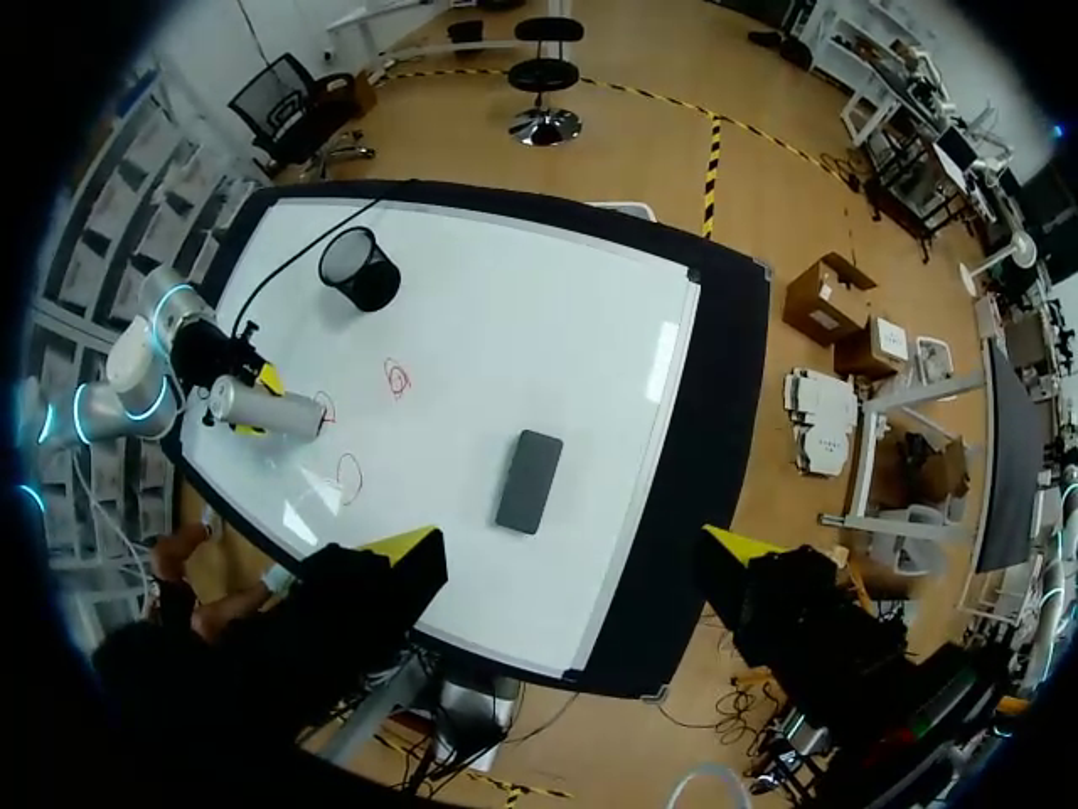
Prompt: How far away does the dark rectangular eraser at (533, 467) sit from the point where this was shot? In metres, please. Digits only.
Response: 0.379

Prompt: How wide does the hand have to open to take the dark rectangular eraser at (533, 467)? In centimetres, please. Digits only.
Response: 4.9

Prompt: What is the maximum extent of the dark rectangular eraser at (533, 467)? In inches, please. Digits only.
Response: 4.2

